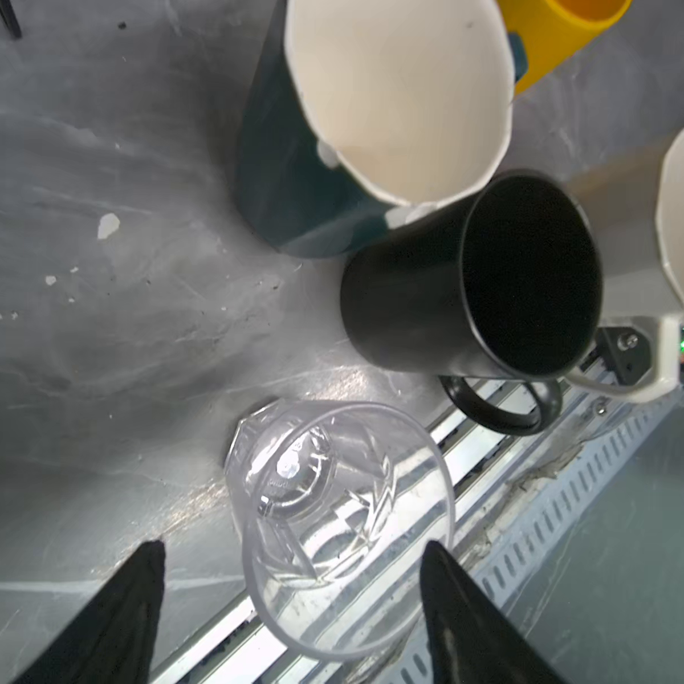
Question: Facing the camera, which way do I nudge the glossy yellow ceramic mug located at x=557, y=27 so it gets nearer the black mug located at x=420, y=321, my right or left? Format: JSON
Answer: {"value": "right"}

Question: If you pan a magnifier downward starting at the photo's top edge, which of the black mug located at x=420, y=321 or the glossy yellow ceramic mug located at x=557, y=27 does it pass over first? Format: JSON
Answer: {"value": "the glossy yellow ceramic mug"}

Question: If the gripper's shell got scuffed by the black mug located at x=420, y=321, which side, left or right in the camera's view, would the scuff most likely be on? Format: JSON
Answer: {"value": "right"}

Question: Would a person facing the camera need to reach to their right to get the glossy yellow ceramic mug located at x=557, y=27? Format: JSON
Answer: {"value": "no"}

